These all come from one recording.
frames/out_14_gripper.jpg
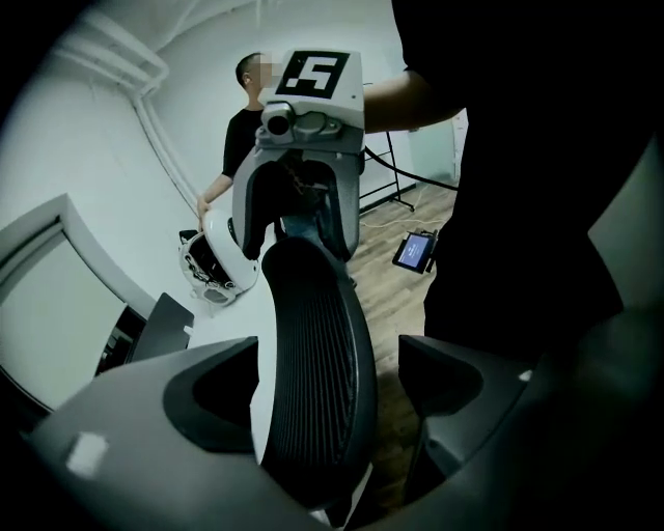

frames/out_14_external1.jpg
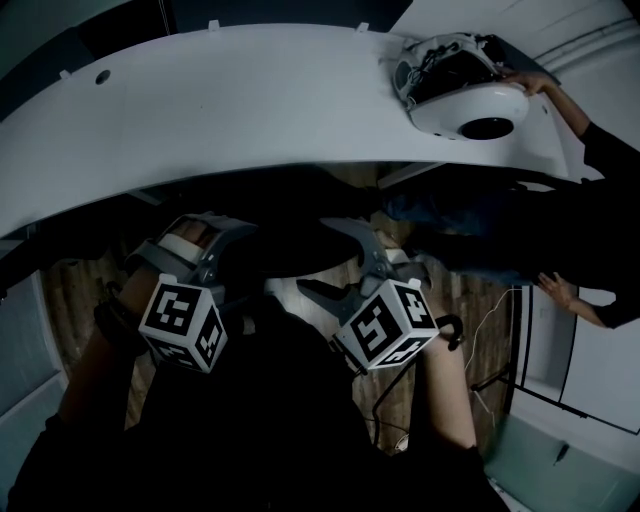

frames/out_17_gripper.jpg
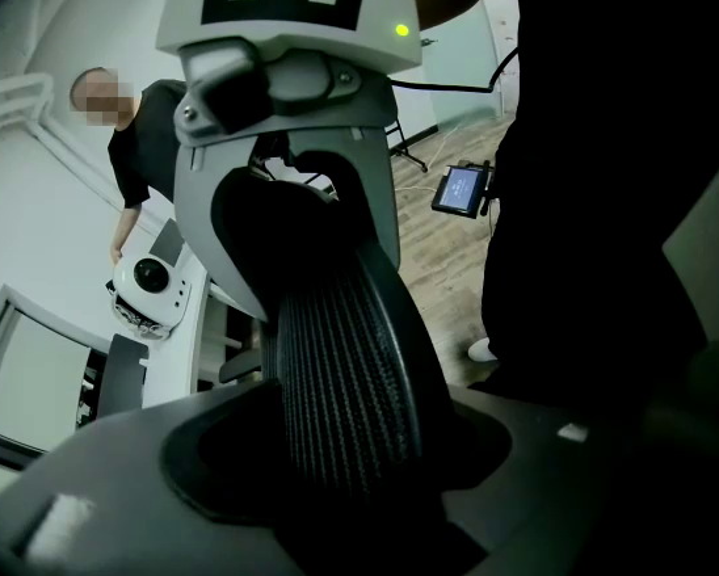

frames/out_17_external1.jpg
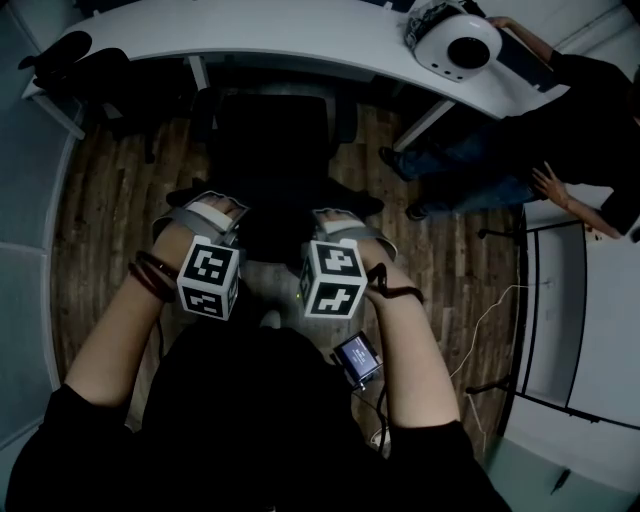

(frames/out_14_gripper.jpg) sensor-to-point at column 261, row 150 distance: 14cm
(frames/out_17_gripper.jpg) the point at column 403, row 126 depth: 166cm
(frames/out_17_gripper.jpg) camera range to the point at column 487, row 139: 146cm
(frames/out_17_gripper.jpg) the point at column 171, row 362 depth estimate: 67cm
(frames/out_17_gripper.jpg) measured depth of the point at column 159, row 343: 80cm
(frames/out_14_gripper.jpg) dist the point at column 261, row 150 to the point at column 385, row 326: 137cm
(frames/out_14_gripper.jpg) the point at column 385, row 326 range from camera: 122cm
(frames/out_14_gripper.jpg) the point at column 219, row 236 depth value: 57cm
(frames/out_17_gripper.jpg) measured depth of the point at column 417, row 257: 131cm
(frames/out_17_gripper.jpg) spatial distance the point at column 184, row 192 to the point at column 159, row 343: 134cm
